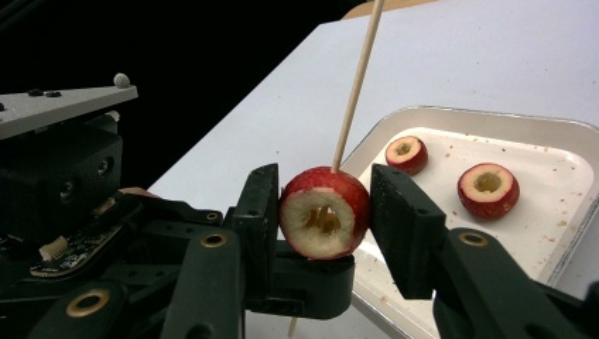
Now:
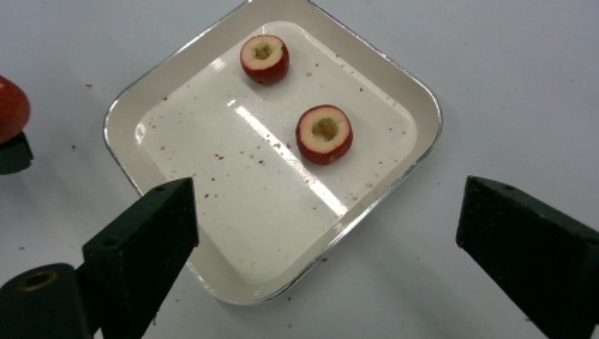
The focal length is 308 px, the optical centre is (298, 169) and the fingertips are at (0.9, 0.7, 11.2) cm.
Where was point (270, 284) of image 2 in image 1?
out of view
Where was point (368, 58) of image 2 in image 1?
[496, 124]
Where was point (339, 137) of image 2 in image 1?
[505, 184]
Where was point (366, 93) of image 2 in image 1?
[510, 151]
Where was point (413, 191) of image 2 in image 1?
out of view
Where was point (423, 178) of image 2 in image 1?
out of view
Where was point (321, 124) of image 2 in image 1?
[480, 182]
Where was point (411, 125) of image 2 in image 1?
[576, 159]
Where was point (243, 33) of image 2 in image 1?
[382, 144]
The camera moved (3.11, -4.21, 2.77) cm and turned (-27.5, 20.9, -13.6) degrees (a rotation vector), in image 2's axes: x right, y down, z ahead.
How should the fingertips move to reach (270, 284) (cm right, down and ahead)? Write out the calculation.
Same point in image 1: out of view, so can't triangulate
Depth ≈ 14.7 cm
Right of the camera = (x - centre x) * depth / focal length = (270 - 298) * 14.7 / 308 = -1.3 cm
Down from the camera = (y - centre y) * depth / focal length = (284 - 169) * 14.7 / 308 = 5.5 cm
Offset = (right, down, depth) - fingertips = (-1.3, 5.5, 14.7) - (0.9, 0.7, 11.2) = (-2.2, 4.8, 3.5) cm
Between the fingers? no
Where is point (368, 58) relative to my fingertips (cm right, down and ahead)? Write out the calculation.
Same point in image 1: (496, 124)
Lens distortion: small
With the camera's turn undone = (496, 124) rotated by (27.5, -20.9, 13.6) degrees = (402, 10)
Disparity in y = 10 - 58 = -48 px
Pixels from centre = 10 - 169 = -159 px
Depth = (focal length * move down - pixels from centre * move ahead) / disparity = (308 * (-4.21) - (-159) * 2.77) / (-48) = (-1296.68 - (-440.43)) / (-48) = -856.25 / (-48) = 17.8 cm
Right of the camera = (x - centre x) * depth / focal length = (368 - 298) * 17.8 / 308 = 4.0 cm
Down from the camera = (y - centre y) * depth / focal length = (58 - 169) * 17.8 / 308 = -6.4 cm
Offset = (right, down, depth) - fingertips = (4.0, -6.4, 17.8) - (0.9, 0.7, 11.2) = (3.1, -7.1, 6.6) cm
Between the fingers? no
